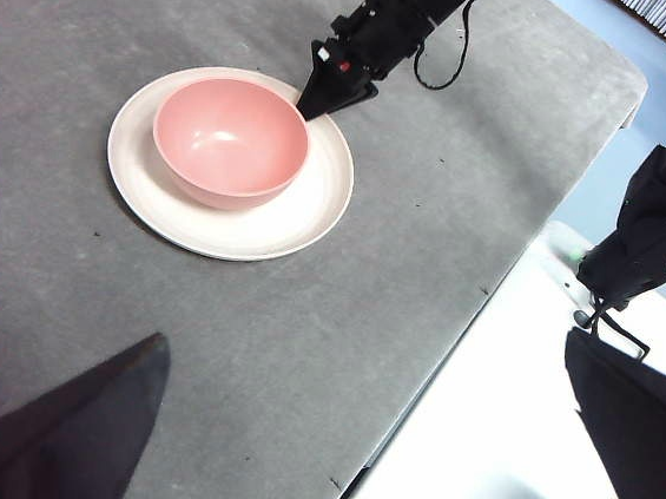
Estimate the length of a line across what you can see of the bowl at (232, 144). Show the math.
Physical span ≈ 11.7 cm
Opposite edges: (199, 80), (266, 200)
Apparent span = sqrt((266 - 199)^2 + (200 - 80)^2) = 137 px
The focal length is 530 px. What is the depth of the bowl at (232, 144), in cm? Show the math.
Depth = focal length * physical span / apparent span = 530 * 11.7 / 137 = 45.3 cm
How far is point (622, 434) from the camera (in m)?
0.10
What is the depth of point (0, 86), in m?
0.45
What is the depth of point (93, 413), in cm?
9.4
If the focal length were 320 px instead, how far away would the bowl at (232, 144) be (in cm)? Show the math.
Depth = focal length * physical span / apparent span = 320 * 11.7 / 137 = 27.3 cm
